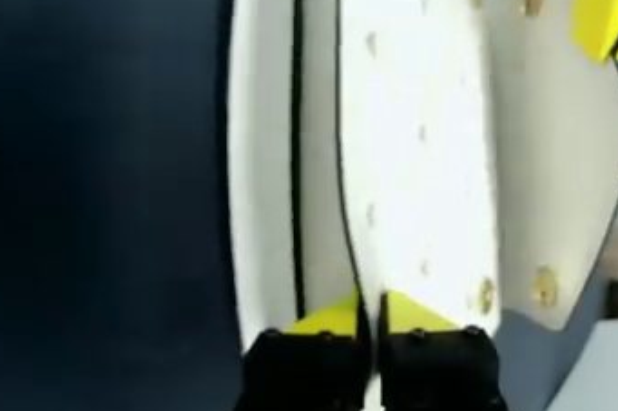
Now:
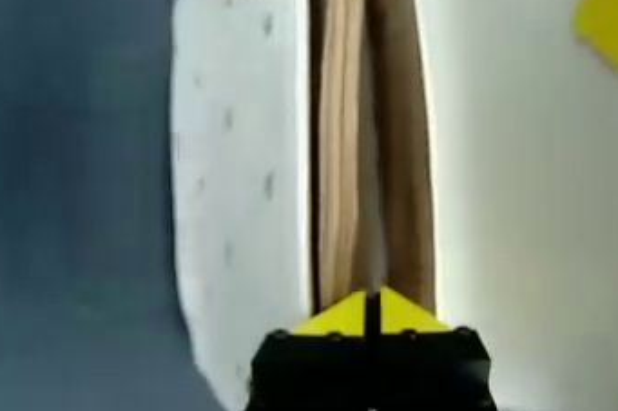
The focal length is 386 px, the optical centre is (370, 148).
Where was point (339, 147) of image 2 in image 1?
moved
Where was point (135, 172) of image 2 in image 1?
[199, 129]
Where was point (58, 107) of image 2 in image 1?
[86, 35]
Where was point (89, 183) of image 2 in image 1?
[131, 145]
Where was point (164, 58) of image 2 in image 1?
out of view
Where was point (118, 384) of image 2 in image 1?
out of view
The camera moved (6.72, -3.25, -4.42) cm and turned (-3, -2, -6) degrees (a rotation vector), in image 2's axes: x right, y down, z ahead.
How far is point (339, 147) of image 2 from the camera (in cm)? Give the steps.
In image 1: it moved, so can't triangulate
Depth by eye ≈ 11.1 cm
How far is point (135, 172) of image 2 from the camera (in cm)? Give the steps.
In image 1: (199, 129)
Lens distortion: too large to triangulate
Depth by eye ≈ 17.4 cm
